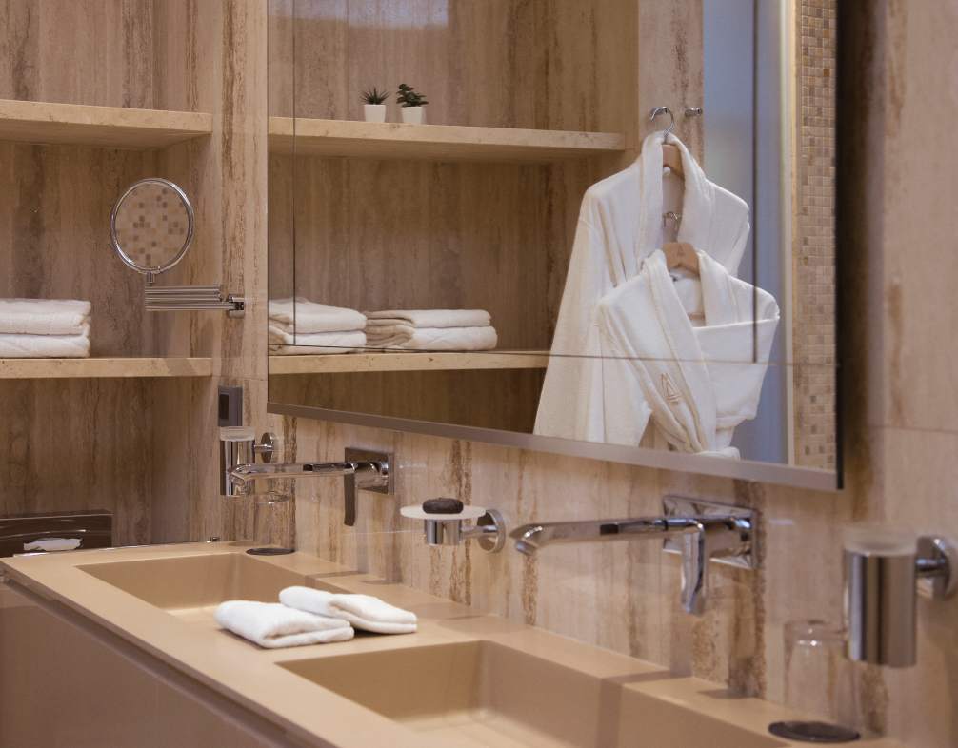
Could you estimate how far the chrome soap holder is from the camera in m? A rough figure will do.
Roughly 2.4 m.
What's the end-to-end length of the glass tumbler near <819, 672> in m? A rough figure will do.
Roughly 0.1 m.
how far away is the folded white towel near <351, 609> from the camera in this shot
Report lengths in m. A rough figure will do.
Roughly 2.4 m.
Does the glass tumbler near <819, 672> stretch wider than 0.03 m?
Yes.
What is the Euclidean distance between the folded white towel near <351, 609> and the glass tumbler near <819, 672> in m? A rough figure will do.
Roughly 0.6 m.
